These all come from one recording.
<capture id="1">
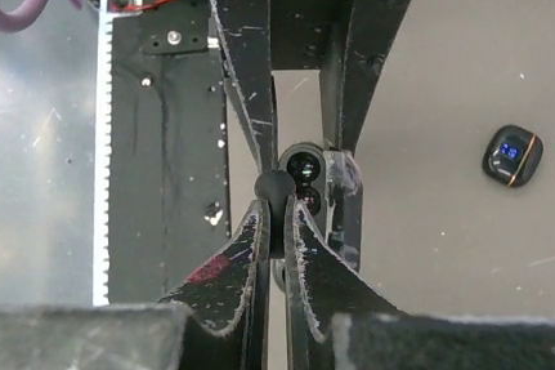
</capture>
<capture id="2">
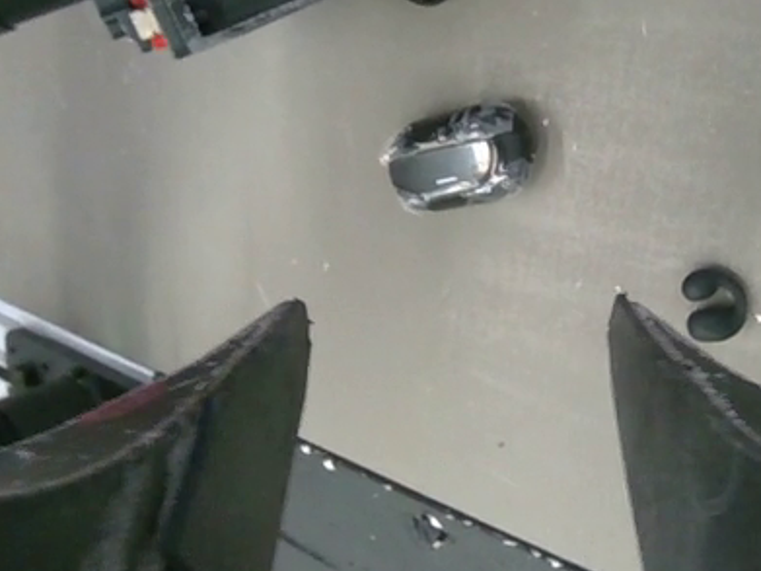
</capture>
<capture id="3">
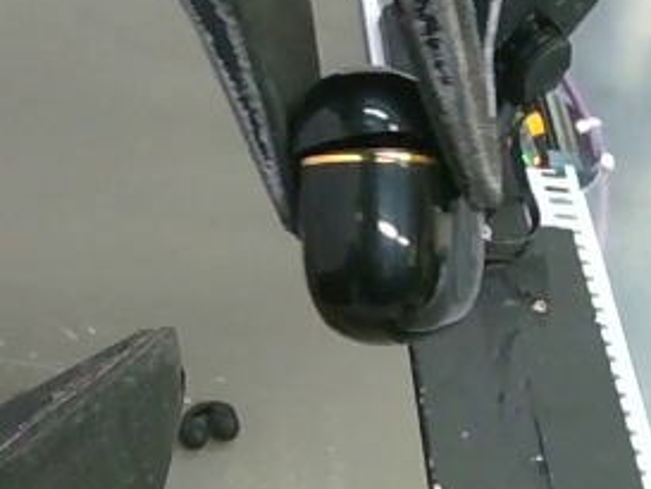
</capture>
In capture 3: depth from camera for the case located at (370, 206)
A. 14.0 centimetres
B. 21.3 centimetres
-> A
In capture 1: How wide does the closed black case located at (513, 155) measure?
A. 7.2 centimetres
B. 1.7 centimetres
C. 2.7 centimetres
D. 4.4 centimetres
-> D
